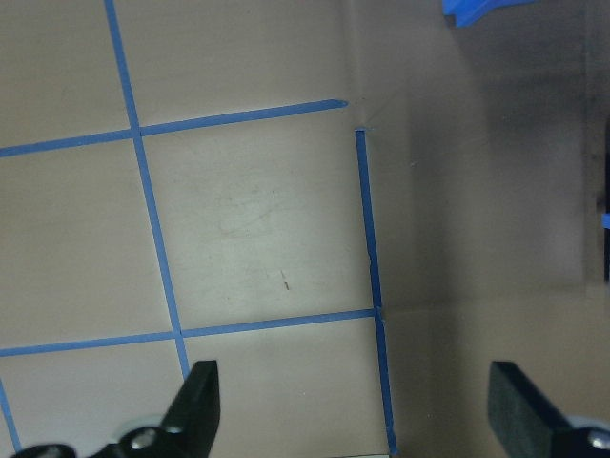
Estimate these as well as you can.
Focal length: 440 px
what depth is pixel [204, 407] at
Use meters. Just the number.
0.126
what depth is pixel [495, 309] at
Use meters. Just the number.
0.507
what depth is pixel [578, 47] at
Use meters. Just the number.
0.445
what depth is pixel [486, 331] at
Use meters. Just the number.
0.513
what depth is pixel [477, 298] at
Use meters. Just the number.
0.505
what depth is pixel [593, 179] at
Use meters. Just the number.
0.472
